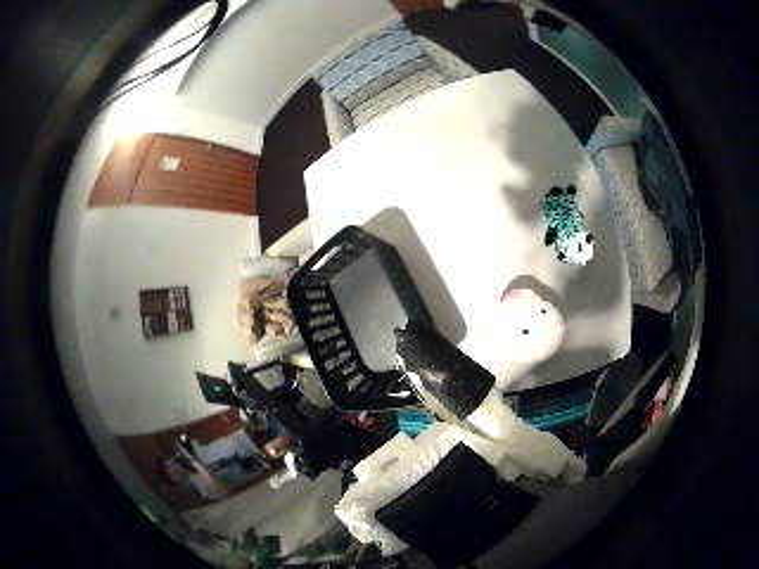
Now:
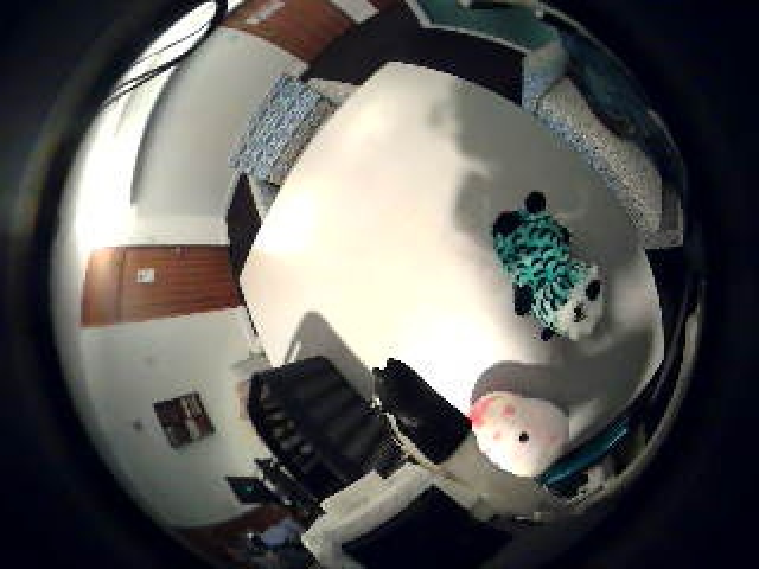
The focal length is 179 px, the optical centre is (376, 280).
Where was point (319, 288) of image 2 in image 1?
[409, 190]
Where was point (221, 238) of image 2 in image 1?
[255, 147]
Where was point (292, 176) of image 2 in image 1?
[407, 106]
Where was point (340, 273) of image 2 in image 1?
[434, 185]
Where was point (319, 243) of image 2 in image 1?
[422, 159]
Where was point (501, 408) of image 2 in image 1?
[529, 293]
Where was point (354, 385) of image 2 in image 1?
[411, 271]
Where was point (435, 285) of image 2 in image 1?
[502, 213]
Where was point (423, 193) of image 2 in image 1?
[511, 161]
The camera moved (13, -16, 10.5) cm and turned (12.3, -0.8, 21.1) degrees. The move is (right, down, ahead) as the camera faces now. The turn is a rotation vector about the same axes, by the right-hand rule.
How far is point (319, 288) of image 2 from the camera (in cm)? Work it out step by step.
In image 1: (409, 190)
Lens distortion: small
With the camera's turn undone = (409, 190) rotated by (-12.3, 0.8, -21.1) degrees = (384, 228)
Parallax in x = 384 - 319 = 65 px
Pixels from centre = 384 - 376 = 8 px
Depth = (focal length * move right - pixels from centre * move ahead) / parallax = (179 * 13 - 8 * 10.5) / 65 = (2327 - 84) / 65 = 2243 / 65 = 34.5 cm
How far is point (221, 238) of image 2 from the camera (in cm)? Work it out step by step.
In image 1: (255, 147)
Lens distortion: too large to triangulate
Depth by eye ~ 278.7 cm
